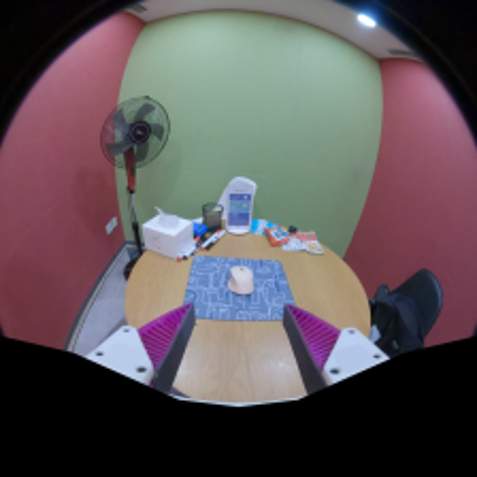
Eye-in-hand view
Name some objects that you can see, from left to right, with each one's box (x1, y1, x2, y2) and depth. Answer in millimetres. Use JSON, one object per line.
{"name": "black standing fan", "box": [100, 96, 170, 279], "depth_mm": 762}
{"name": "white tissue box", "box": [143, 217, 194, 260], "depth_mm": 562}
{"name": "marker pen", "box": [181, 245, 196, 260], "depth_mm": 616}
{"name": "blue patterned mat", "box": [183, 256, 294, 322], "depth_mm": 501}
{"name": "white electronic device", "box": [219, 177, 258, 234], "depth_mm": 724}
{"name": "white computer mouse", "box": [228, 266, 253, 294], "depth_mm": 495}
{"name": "red snack packet", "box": [264, 228, 290, 247], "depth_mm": 748}
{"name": "red snack packet", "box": [294, 232, 317, 243], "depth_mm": 806}

